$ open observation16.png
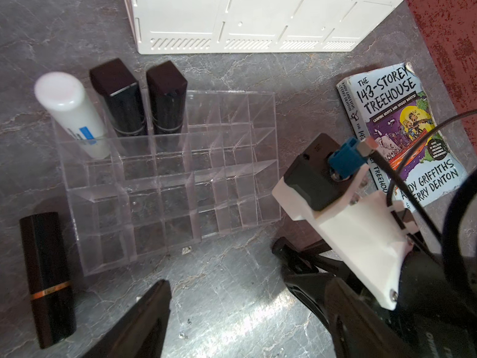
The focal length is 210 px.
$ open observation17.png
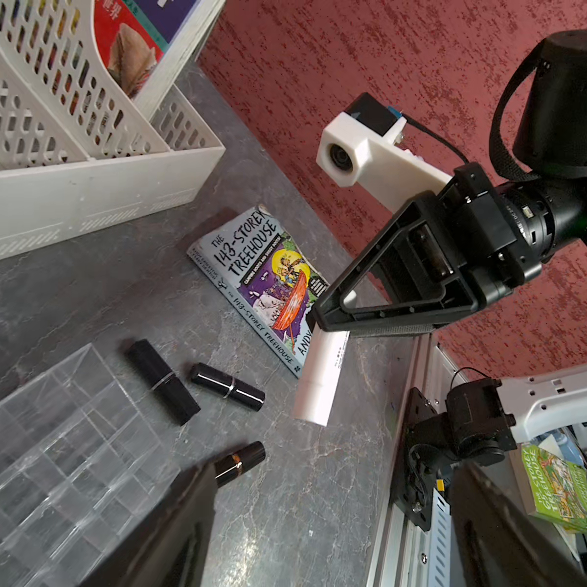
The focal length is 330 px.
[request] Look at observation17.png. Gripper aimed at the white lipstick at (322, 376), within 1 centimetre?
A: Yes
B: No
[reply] B: No
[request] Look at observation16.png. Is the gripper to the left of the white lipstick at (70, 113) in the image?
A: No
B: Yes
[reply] A: No
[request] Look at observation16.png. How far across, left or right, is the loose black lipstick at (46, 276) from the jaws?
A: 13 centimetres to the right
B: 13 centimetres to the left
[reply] B: 13 centimetres to the left
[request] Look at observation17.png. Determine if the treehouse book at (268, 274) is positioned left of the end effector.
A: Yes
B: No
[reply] A: Yes
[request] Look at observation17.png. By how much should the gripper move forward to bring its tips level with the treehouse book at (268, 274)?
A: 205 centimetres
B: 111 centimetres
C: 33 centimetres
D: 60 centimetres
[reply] C: 33 centimetres
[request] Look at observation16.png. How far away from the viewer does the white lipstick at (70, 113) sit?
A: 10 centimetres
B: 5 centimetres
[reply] A: 10 centimetres
